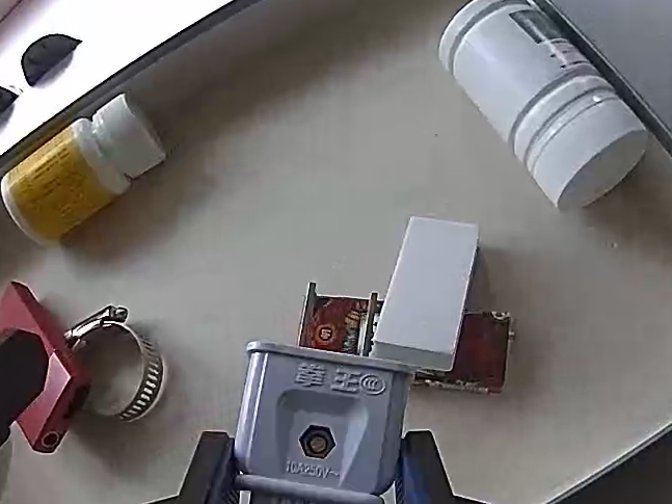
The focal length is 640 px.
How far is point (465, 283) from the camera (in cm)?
18.4
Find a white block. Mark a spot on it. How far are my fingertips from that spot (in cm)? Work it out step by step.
Where the fingertips would meet: at (323, 463), depth: about 12.9 cm
White block: at (417, 328), depth: about 17.7 cm
Ahead = object depth - fingertip depth = 17.7 - 12.9 = 4.8 cm
Right of the fingertips: about 2.6 cm
Down from the fingertips: about -2.5 cm
Total distance = sqrt(ahead^2 + right^2 + down^2) = sqrt(4.8^2 + 2.6^2 + (-2.5)^2) = 6.0 cm
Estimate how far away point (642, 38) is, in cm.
22.0
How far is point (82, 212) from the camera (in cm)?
23.7
